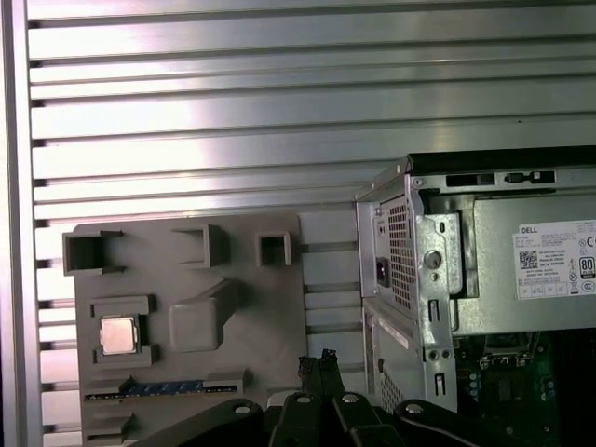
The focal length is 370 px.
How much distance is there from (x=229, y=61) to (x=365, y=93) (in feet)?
0.465

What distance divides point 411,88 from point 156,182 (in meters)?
0.274

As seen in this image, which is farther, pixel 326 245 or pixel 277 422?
pixel 326 245

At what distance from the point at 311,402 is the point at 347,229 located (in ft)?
0.882

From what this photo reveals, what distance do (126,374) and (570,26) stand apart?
57.0 centimetres

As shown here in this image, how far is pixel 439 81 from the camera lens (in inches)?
14.78

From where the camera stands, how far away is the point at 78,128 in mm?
367

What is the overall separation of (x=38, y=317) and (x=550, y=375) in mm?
501

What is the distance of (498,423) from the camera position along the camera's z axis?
0.346 meters

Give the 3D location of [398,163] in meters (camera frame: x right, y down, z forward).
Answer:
(0.058, -0.038, 0.214)

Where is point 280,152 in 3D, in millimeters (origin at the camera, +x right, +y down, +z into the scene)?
(-18, -76, 369)

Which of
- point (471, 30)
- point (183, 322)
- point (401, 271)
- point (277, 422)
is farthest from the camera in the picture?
point (471, 30)

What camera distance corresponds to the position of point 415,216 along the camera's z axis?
0.639 ft

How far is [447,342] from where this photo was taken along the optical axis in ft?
0.630

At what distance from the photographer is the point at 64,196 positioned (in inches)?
14.34

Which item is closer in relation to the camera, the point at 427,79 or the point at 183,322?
the point at 183,322

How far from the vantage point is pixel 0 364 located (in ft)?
1.174

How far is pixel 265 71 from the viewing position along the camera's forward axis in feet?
1.221

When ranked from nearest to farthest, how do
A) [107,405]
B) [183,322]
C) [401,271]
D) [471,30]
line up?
[183,322]
[401,271]
[107,405]
[471,30]

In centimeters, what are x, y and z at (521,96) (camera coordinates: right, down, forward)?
(23.0, -13.6, 37.6)

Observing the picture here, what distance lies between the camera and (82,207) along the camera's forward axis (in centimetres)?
36.4

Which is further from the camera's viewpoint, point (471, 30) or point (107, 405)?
point (471, 30)

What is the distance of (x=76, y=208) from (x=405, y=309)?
12.76 inches
